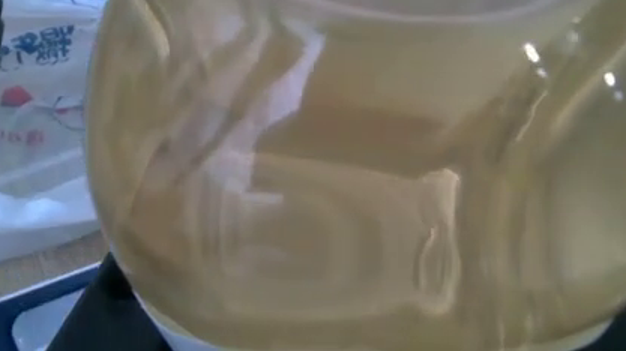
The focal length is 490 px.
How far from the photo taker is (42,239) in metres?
0.362

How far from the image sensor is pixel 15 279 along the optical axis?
349 millimetres

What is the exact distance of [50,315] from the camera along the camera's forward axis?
289mm

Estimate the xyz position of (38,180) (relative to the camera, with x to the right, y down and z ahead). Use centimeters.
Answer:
(-23.6, 0.5, 40.8)

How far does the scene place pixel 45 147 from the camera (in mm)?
436

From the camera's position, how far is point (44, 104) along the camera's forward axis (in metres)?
0.458

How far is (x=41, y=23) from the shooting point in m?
0.438

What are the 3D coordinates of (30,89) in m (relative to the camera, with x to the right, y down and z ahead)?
(-0.270, -0.083, 0.453)

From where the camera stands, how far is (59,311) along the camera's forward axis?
0.292 meters

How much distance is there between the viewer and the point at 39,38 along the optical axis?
1.451 ft

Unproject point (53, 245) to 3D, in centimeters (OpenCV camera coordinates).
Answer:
(-20.6, 5.6, 37.9)

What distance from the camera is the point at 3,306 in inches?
10.99
